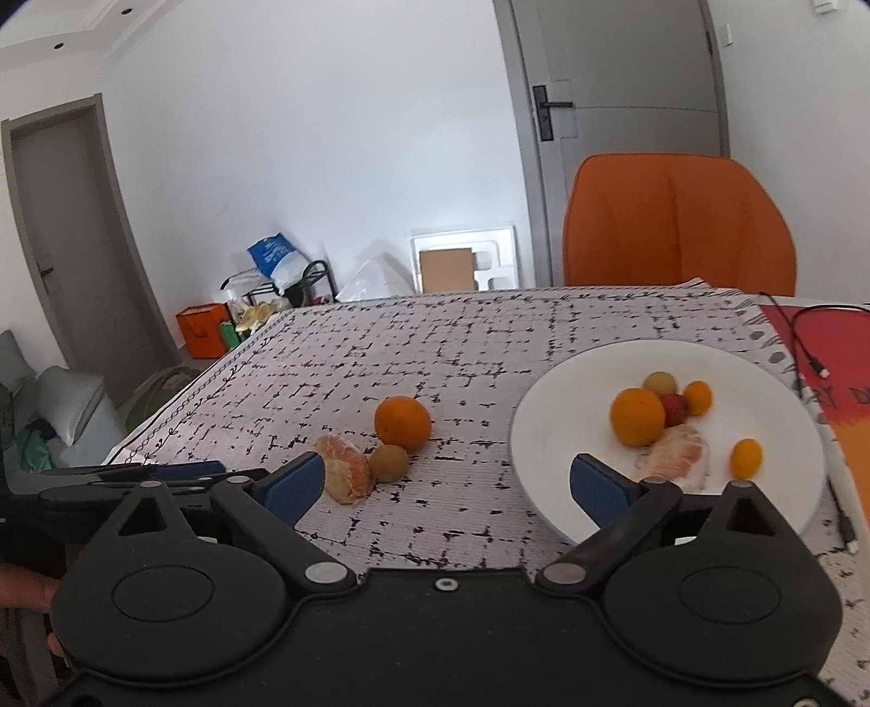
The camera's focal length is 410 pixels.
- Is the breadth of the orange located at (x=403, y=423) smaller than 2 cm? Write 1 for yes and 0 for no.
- 0
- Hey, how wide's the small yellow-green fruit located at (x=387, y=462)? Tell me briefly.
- About 2.8 cm across.
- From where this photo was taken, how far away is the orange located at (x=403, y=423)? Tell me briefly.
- About 28.3 cm.
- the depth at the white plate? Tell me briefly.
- About 27.0 cm.
